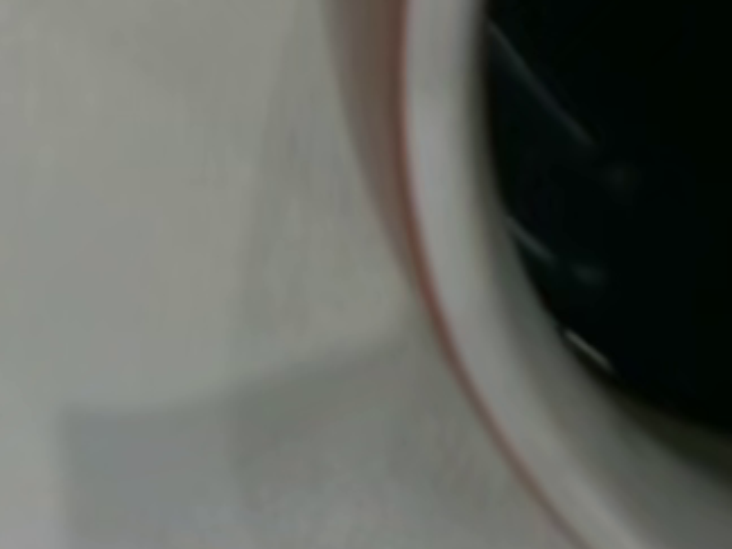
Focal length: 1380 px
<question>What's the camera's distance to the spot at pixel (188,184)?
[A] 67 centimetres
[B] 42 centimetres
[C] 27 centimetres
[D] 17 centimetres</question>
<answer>D</answer>
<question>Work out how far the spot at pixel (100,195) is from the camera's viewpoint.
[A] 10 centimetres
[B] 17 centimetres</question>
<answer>B</answer>
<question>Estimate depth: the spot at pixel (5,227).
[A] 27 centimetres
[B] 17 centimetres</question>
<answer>B</answer>
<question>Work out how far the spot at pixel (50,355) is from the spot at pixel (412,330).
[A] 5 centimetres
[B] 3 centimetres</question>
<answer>A</answer>
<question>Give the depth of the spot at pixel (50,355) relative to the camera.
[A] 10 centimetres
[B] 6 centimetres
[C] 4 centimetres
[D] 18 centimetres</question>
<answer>D</answer>
